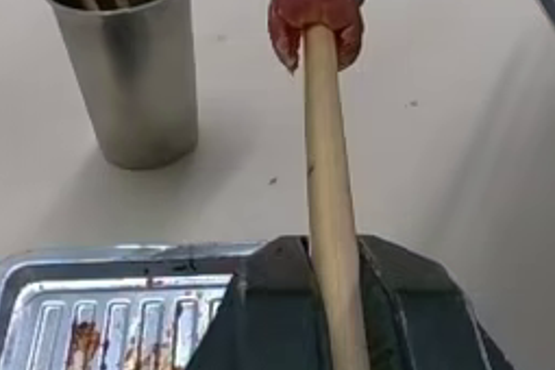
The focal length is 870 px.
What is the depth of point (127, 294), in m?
0.32
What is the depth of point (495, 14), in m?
0.47
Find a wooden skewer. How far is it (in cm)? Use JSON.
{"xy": [334, 251], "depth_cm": 8.8}
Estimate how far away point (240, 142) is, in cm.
39.5
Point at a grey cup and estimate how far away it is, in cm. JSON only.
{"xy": [127, 55], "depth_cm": 33.9}
